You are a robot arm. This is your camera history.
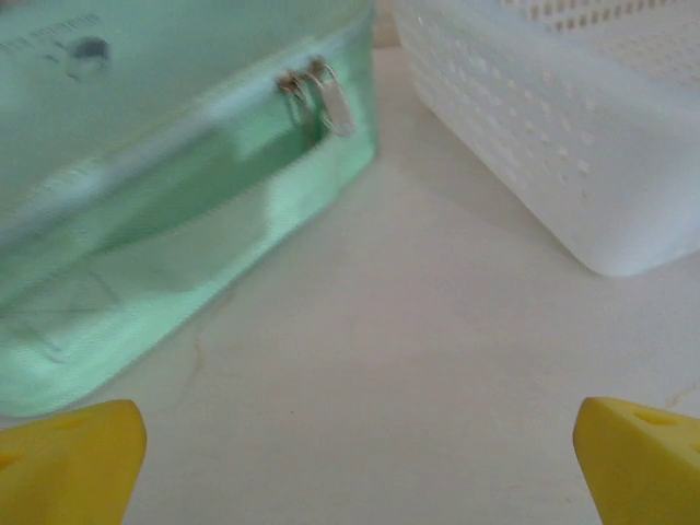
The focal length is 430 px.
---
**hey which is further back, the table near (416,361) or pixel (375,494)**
the table near (416,361)

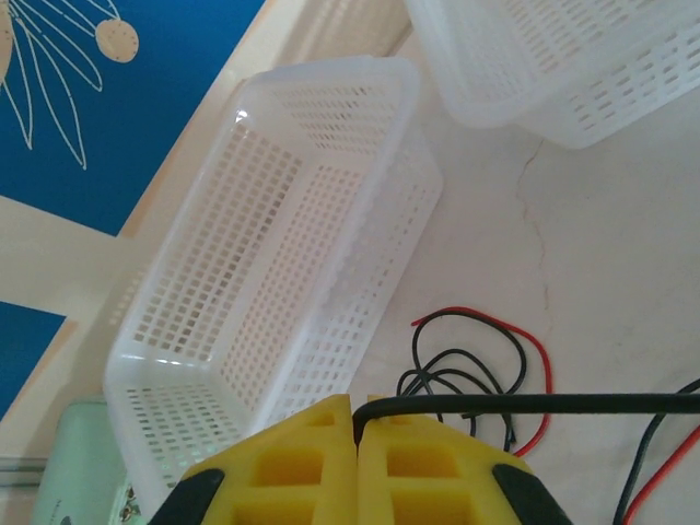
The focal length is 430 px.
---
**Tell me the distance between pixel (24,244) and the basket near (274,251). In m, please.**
approximately 0.264 metres

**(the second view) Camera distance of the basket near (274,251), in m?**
approximately 0.469 metres

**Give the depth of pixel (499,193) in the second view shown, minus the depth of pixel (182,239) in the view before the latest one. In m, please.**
0.149 metres

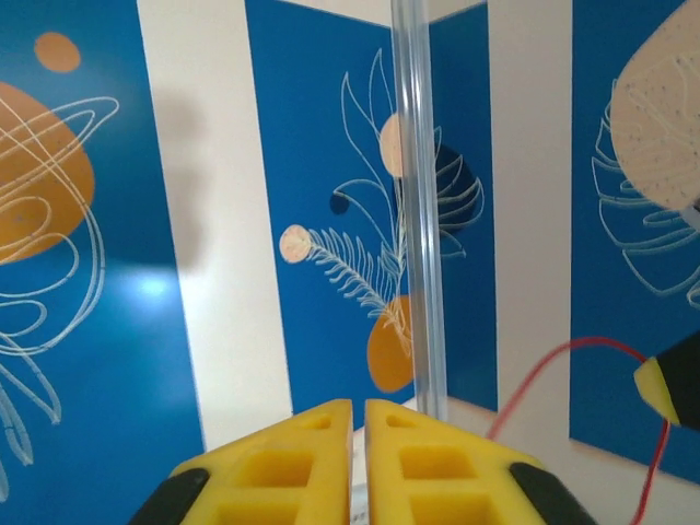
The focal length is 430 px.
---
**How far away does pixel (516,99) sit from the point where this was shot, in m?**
approximately 0.581 metres

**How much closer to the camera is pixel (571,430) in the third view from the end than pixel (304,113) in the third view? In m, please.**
0.419 metres

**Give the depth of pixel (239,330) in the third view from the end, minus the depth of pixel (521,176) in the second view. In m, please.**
-0.107 metres

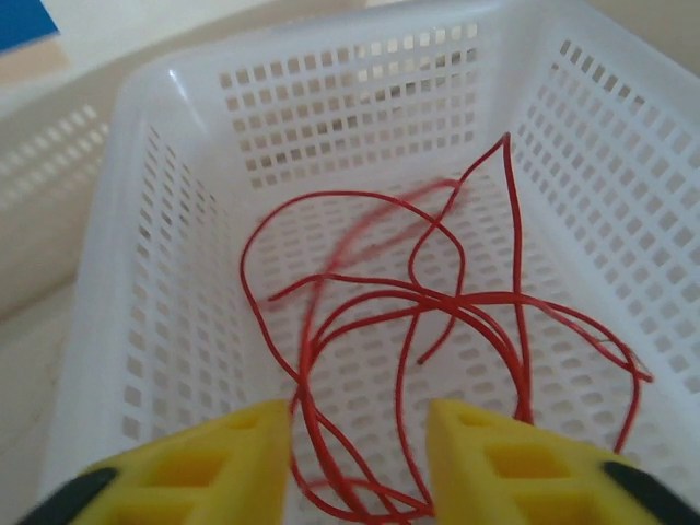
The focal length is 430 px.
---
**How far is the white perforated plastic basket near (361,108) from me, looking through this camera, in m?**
approximately 0.283 metres

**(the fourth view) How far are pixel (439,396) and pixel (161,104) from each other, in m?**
approximately 0.212 metres

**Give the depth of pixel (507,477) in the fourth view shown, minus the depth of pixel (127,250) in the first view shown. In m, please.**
-0.078 metres

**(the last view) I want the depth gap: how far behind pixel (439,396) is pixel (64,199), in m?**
approximately 0.064 metres

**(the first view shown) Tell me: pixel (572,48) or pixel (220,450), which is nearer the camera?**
pixel (572,48)

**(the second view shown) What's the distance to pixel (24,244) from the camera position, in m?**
approximately 0.450 metres

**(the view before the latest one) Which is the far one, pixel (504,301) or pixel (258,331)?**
pixel (504,301)

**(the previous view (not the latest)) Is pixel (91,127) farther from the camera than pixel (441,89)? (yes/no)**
no

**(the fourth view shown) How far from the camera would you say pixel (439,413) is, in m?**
approximately 0.082 metres

